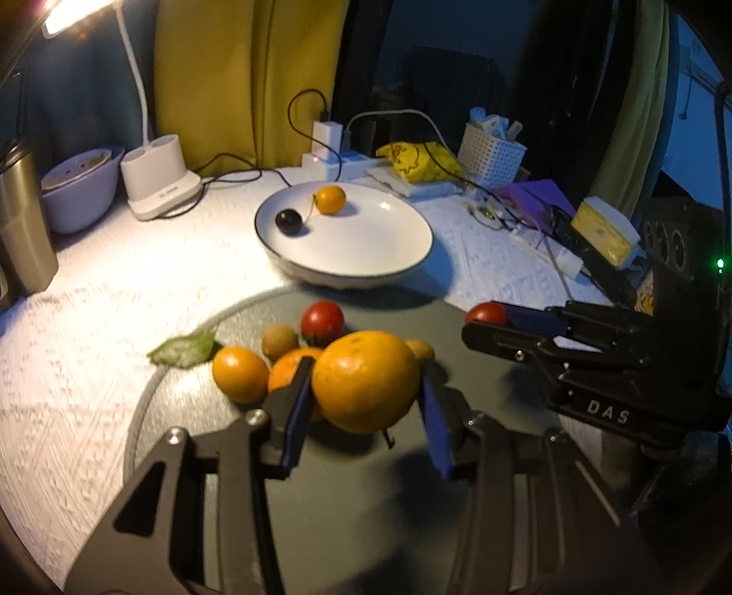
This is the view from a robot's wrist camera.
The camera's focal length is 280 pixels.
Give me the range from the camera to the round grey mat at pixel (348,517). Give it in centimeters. 11.6 centimeters
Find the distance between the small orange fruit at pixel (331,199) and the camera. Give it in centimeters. 29.4 centimeters
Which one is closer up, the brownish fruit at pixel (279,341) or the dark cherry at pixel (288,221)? the brownish fruit
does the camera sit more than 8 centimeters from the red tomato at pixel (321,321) yes
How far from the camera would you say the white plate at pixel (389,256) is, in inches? 10.8 inches
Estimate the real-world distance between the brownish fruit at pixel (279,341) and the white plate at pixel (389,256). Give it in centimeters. 15.1 centimeters
